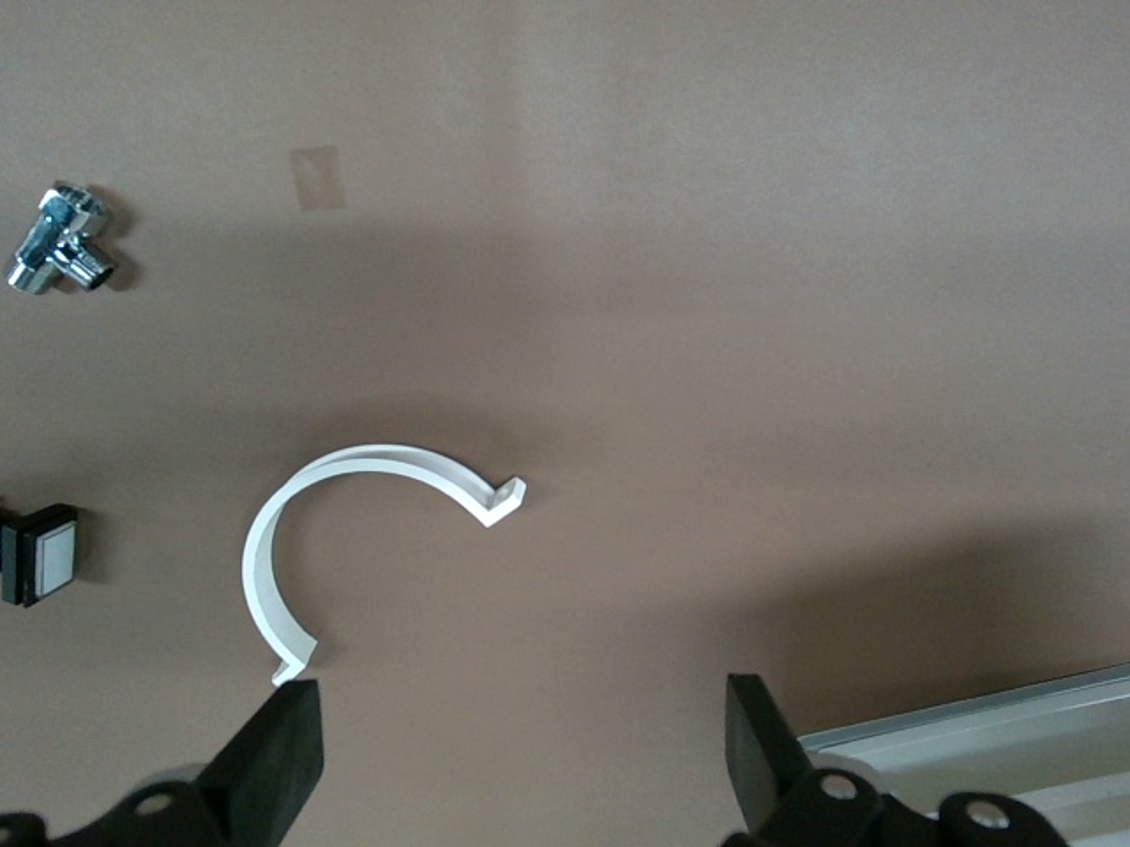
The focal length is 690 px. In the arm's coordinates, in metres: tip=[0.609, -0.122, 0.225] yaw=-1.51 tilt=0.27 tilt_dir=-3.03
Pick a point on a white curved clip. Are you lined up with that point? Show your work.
White curved clip: pixel (295, 502)
Spot straight below the gripper: (544, 399)
Error right in the picture ≈ -0.146 m
Error up in the picture ≈ -0.057 m
Picture right, in the arm's axes = (cos(yaw), sin(yaw)) = (cos(-1.51), sin(-1.51)) = (0.061, -0.998)
Picture up, in the arm's axes = (-sin(yaw), cos(yaw)) = (0.998, 0.061)
Move = error right × picture right + error up × picture up = -0.146 × (0.061, -0.998) + (-0.057) × (0.998, 0.061) = (-0.066, 0.142) m
New position = tip + move = (0.609, -0.122) + (-0.066, 0.142) = (0.543, 0.020) m
Length of the move = √((-0.066)² + 0.142²) = 0.157 m
Lined up (within 0.02 m)? 0.157 ≥ 0.02, so no
